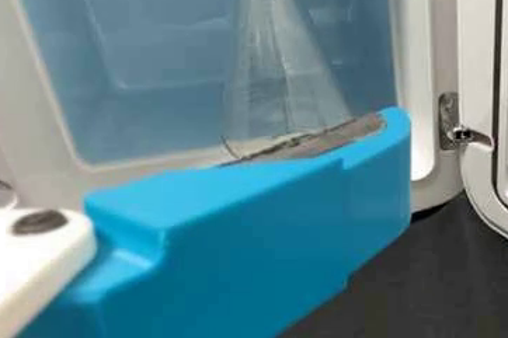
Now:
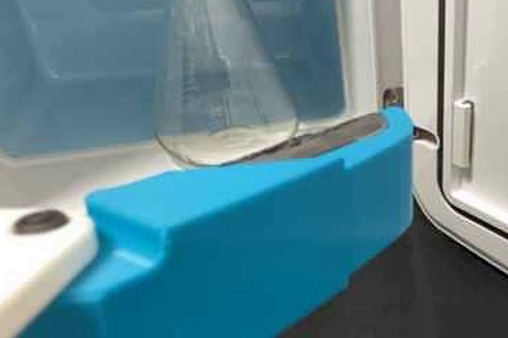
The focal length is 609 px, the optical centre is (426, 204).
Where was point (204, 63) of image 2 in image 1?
[268, 72]
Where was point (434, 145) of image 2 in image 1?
[488, 146]
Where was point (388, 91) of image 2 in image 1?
[442, 97]
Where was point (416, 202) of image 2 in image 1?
[467, 202]
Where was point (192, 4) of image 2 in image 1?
[259, 17]
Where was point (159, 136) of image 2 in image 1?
[226, 142]
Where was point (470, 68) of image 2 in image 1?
out of view
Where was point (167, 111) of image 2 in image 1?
[234, 118]
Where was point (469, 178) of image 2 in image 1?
out of view
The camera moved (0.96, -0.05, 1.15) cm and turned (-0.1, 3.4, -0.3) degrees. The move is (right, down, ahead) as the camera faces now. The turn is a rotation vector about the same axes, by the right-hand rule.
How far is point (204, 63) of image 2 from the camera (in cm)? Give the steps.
Match in image 1: (268, 72)
Lens distortion: small
Without the rotation = (268, 72) rotated by (0.1, -3.4, 0.3) degrees = (229, 68)
Disparity in x = 229 - 204 = 25 px
Pixels from centre = 229 - 426 = -197 px
Depth = (focal length * move right - pixels from centre * move ahead) / disparity = (609 * 0.96 - (-197) * 1.15) / 25 = (584.64 - (-226.55)) / 25 = 811.19 / 25 = 32.4 cm
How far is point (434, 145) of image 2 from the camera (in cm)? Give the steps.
Match in image 1: (488, 146)
Lens distortion: small
Without the rotation = (488, 146) rotated by (0.1, -3.4, 0.3) degrees = (452, 145)
Disparity in x = 452 - 434 = 18 px
Pixels from centre = 452 - 426 = 26 px
Depth = (focal length * move right - pixels from centre * move ahead) / disparity = (609 * 0.96 - 26 * 1.15) / 18 = (584.64 - 29.9) / 18 = 554.74 / 18 = 30.8 cm
